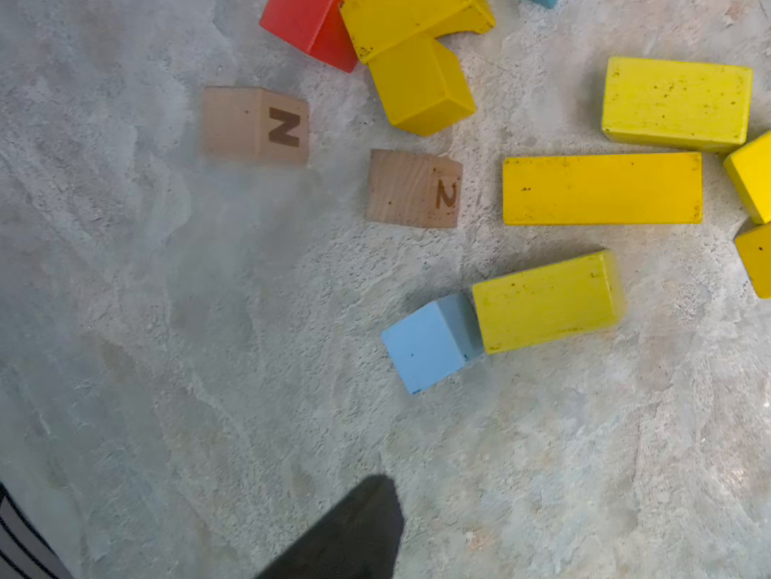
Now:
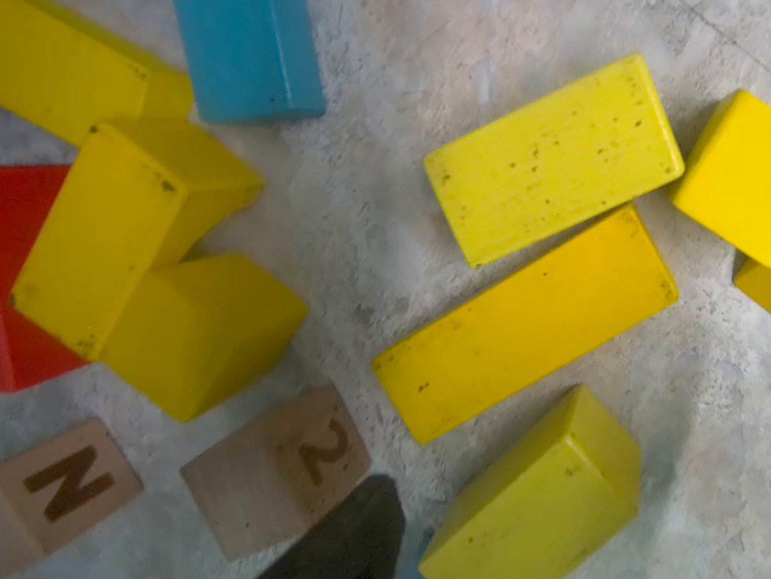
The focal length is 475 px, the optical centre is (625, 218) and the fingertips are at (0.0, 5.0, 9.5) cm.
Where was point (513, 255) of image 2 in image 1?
[625, 138]
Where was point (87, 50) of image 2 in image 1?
out of view
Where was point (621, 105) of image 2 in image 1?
[729, 89]
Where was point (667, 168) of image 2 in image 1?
[735, 135]
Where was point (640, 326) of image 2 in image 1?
[667, 232]
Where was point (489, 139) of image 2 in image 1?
[650, 66]
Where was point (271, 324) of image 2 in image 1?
[462, 104]
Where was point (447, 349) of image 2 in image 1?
[552, 175]
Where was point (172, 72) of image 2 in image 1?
out of view
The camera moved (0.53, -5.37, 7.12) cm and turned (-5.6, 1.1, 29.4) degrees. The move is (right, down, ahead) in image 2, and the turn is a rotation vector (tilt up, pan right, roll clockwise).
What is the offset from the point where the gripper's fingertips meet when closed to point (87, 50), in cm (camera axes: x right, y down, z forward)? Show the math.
In image 1: out of view, so can't triangulate
Estimated depth ≈ 13.0 cm
Right of the camera ≈ -14.8 cm
Down from the camera ≈ -4.3 cm
Offset = (right, down, depth) - fingertips = (-14.8, -4.3, 13.0) - (0.0, 5.0, 9.5) = (-14.8, -9.3, 3.5) cm
Between the fingers? no
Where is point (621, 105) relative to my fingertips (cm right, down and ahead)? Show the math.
In image 1: (729, 89)
Lens distortion: small
Without the rotation = (729, 89) rotated by (5.6, -1.1, -29.4) degrees = (632, 6)
Parallax in y = 6 - 105 = -99 px
Pixels from centre = 6 - 218 = -212 px
Depth = (focal length · move down - pixels from centre · move ahead) / parallax = (475 · (-5.37) - (-212) · 7.12) / (-99) = (-2550.75 - (-1509.44)) / (-99) = -1041.31 / (-99) = 10.5 cm
Right of the camera ≈ -0.1 cm
Down from the camera ≈ -2.3 cm
Offset = (right, down, depth) - fingertips = (-0.1, -2.3, 10.5) - (0.0, 5.0, 9.5) = (-0.1, -7.3, 1.0) cm
Between the fingers? no
